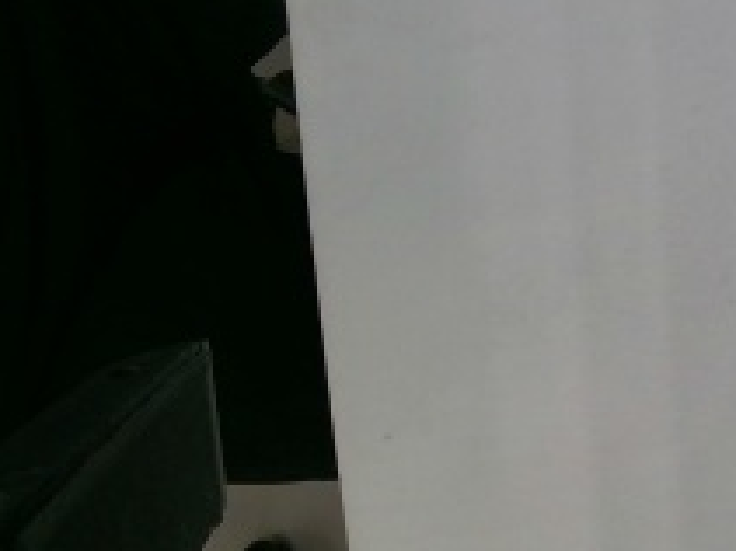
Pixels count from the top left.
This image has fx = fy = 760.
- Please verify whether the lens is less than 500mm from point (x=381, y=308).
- Yep.
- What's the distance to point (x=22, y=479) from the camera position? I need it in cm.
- 6.9cm.
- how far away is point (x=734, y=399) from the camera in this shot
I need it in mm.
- 232mm.
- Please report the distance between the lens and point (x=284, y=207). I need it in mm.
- 457mm.
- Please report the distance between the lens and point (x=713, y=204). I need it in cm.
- 23.9cm.
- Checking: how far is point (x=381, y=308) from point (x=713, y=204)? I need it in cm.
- 11.9cm.
